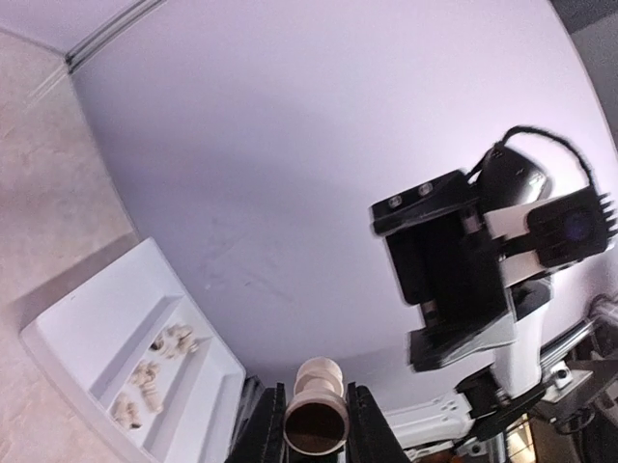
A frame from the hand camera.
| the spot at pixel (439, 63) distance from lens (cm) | 52.4 |
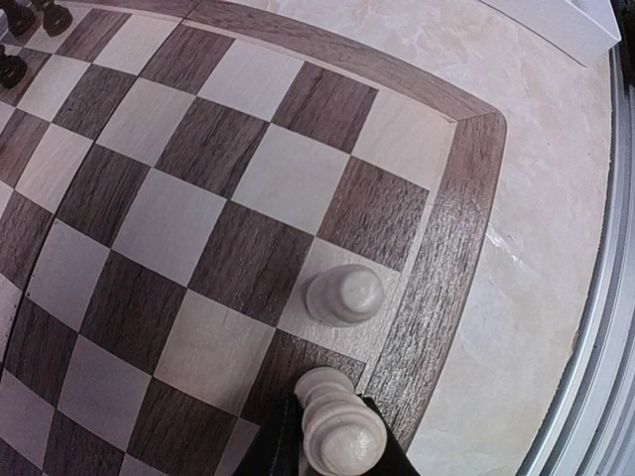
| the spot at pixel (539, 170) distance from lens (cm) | 15.2 |
